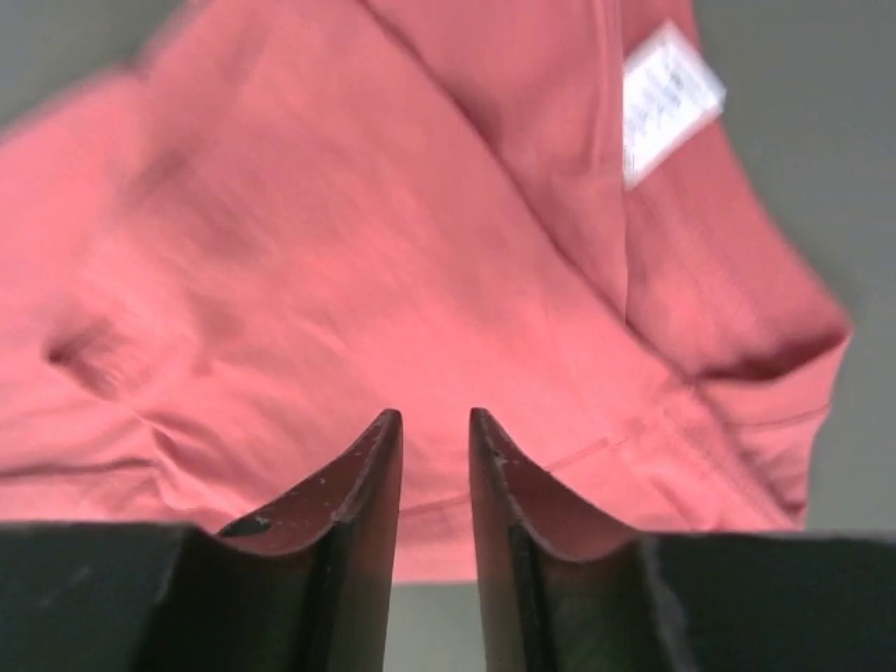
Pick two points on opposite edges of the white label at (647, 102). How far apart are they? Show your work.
True span ≈ 2.6 cm
Edges: (623, 74), (682, 144)
Span in pixels = √((682 − 623)² + (144 − 74)²) = 92 px
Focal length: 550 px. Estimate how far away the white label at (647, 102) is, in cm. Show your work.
Depth = focal length × true span / span in pixels = 550 × 2.6 / 92 = 15.5 cm
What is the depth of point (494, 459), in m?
0.104
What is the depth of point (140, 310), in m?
0.225
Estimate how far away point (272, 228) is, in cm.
19.6
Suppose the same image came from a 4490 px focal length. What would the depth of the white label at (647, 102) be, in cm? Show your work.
Depth = focal length × true span / span in pixels = 4490 × 2.6 / 92 = 126.9 cm
